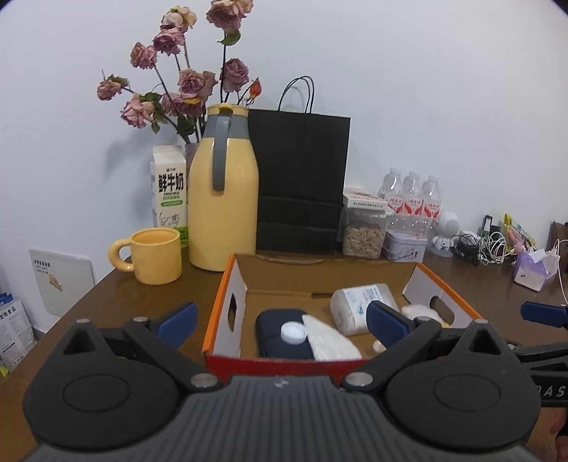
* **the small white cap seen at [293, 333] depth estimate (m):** 0.28
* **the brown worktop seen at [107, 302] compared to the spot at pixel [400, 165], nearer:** brown worktop seen at [107, 302]
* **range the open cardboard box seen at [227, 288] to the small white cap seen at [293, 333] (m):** 0.10
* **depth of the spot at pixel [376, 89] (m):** 0.61
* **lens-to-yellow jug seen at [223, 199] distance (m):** 0.45
